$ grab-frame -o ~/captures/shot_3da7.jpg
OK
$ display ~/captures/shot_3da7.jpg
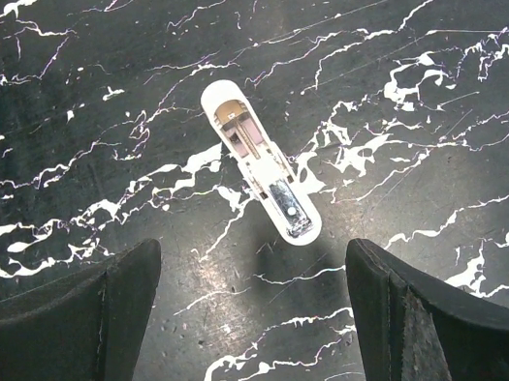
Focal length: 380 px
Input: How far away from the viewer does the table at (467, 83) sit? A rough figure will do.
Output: 242 mm
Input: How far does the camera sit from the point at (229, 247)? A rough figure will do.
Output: 252 mm
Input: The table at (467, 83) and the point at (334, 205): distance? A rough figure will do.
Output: 118 mm
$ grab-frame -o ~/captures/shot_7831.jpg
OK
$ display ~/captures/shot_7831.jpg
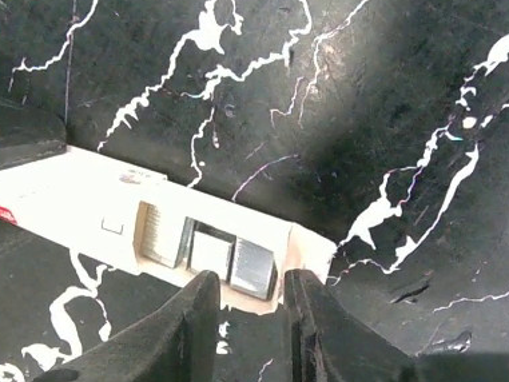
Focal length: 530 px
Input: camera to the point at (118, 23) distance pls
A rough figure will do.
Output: 147 mm
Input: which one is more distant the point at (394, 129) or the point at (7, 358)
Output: The point at (7, 358)
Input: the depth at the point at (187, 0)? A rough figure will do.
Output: 137 mm
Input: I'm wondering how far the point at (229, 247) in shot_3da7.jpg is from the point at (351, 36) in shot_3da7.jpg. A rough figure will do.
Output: 165 mm
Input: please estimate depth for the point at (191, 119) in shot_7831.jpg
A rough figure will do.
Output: 151 mm
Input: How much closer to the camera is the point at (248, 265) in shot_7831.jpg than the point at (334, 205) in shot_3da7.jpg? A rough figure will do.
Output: 97 mm
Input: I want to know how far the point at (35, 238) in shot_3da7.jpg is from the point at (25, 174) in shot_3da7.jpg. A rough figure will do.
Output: 47 mm
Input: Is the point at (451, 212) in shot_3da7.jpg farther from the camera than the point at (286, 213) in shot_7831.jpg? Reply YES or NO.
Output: YES
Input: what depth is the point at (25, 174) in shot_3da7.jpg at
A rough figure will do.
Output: 279 mm
